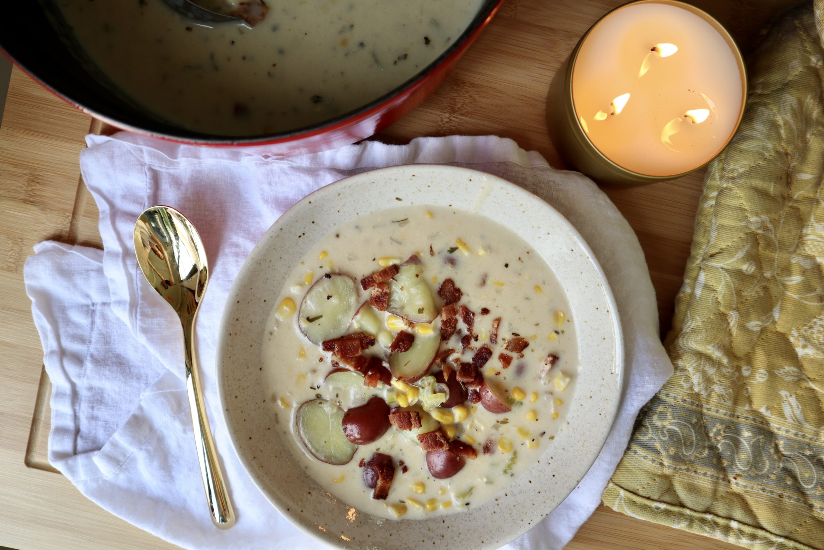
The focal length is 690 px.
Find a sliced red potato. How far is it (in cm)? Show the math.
Pixel: (328, 307)
Opposite edges: (310, 341), (344, 275)
Span in the image = sqrt((344 - 310)^2 + (341 - 275)^2) = 74 px
Actual span ≈ 4.0 cm
Distance from the camera = focal length * actual span / span in the image = 690 * 4.0 / 74 = 37.3 cm
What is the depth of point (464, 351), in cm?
38.6
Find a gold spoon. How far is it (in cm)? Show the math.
Pixel: (184, 295)
Opposite edges: (162, 206), (223, 528)
Span in the image = sqrt((223 - 162)^2 + (528 - 206)^2) = 328 px
Actual span ≈ 18.4 cm
Distance from the camera = focal length * actual span / span in the image = 690 * 18.4 / 328 = 38.7 cm
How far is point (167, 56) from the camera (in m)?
0.300
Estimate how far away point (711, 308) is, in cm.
38.2
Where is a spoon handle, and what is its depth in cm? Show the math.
Pixel: (206, 439)
Opposite edges: (183, 324), (222, 528)
Span in the image = sqrt((222 - 183)^2 + (528 - 324)^2) = 208 px
Actual span ≈ 11.7 cm
Distance from the camera = focal length * actual span / span in the image = 690 * 11.7 / 208 = 38.8 cm
